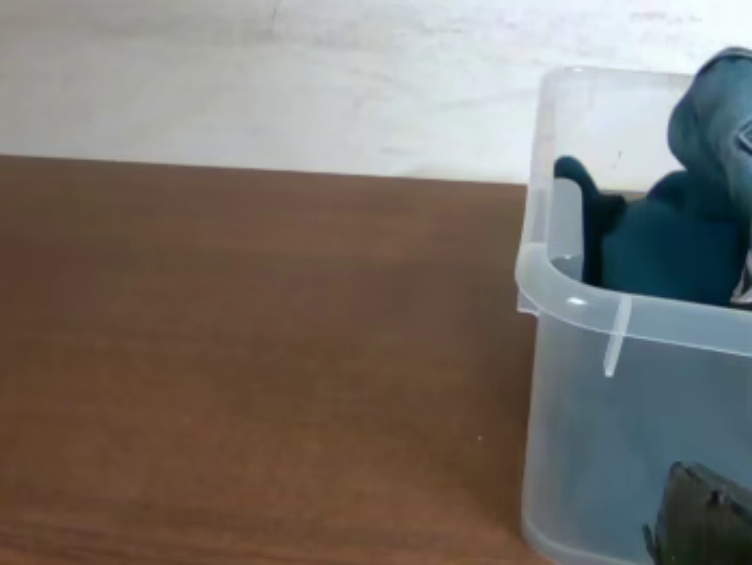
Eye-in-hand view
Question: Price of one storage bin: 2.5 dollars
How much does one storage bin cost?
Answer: One storage bin costs 2.5 dollars.

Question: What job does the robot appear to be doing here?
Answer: It seems to be putting cloth items into a bin or taking them out.

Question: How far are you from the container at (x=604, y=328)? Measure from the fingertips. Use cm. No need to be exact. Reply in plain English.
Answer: It's 14 cm.

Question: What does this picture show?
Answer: It shows a see-through plastic bin holding teal and blue fabric on a brown wooden surface.

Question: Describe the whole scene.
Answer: A clear plastic bin stands on a brown wooden surface at the right side of the view, with dark teal and blue fabric inside it. The rest of the brown surface is empty, and a pale, whitish area lies behind it. A dark object, probably part of the gripper, shows in the bottom right corner.

